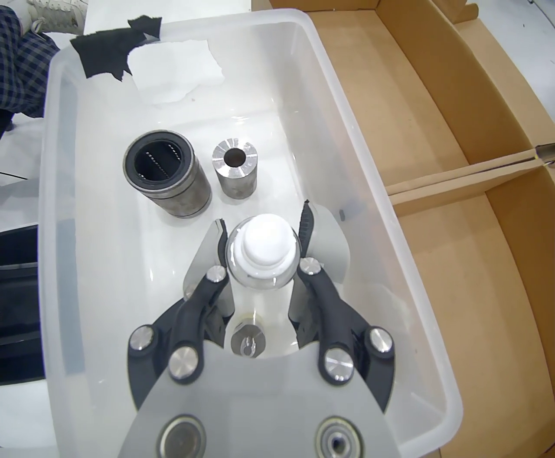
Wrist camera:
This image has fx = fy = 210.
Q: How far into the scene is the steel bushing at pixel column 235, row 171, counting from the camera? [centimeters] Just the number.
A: 17.0
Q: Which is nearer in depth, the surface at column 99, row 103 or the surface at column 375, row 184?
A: surface at column 375, row 184
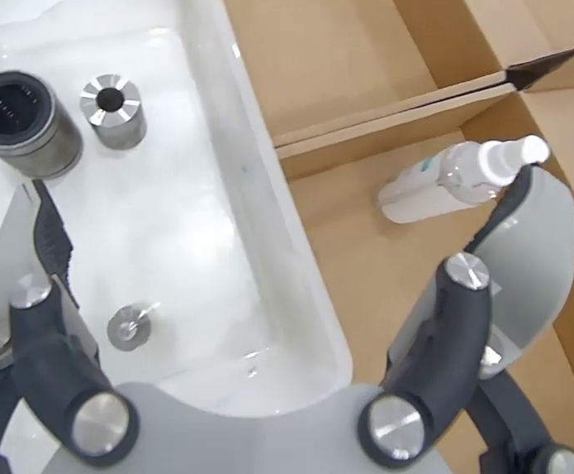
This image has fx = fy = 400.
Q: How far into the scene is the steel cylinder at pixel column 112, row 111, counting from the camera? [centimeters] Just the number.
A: 25.6
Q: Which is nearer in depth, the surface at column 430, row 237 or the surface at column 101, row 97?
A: surface at column 101, row 97
